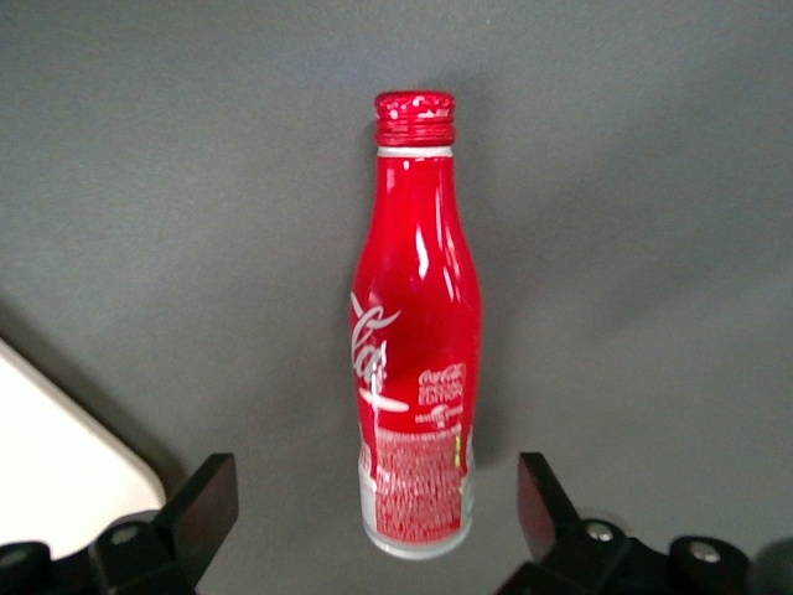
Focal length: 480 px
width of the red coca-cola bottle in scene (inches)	1.9
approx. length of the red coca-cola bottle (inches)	6.9
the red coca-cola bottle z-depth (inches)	6.5
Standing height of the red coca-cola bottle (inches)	2.1
